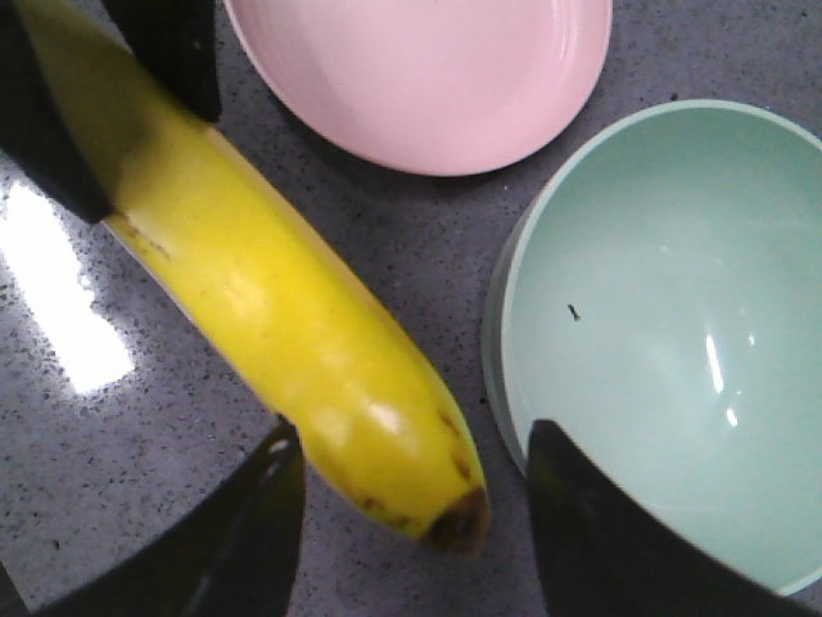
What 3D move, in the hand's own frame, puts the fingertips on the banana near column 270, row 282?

34 mm left / 22 mm up / 42 mm forward

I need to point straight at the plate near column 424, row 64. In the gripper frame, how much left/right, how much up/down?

7 mm right / 68 mm up

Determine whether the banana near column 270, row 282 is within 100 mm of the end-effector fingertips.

Yes

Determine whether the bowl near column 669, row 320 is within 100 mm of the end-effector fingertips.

No

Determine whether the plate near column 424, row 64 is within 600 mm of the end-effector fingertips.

Yes

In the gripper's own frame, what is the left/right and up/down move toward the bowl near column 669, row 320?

139 mm right / 61 mm down

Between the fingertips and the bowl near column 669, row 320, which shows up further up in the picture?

The bowl near column 669, row 320

